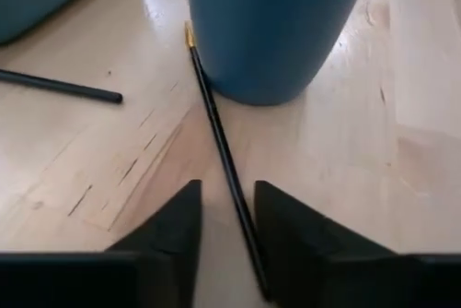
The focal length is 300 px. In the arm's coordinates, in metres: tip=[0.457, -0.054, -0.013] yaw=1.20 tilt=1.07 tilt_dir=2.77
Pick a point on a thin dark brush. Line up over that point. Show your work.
Thin dark brush: pixel (223, 151)
Spot straight below the gripper: (229, 196)
Error right in the image ≈ -0.002 m
Error up in the image ≈ 0.015 m
Image right, in the arm's axes = (cos(yaw), sin(yaw)) = (cos(1.20), sin(1.20)) = (0.362, 0.932)
Image up, in the arm's axes = (-sin(yaw), cos(yaw)) = (-0.932, 0.362)
Move = error right * image right + error up * image up = -0.002 * (0.362, 0.932) + 0.015 * (-0.932, 0.362) = (-0.015, 0.004) m
Goal = tip + move = (0.457, -0.054) + (-0.015, 0.004) = (0.442, -0.050) m
Distance to move = sqrt((-0.015)^2 + 0.004^2) = 0.016 m
Already lined up (within 0.02 m)? 0.016 < 0.02, so yes
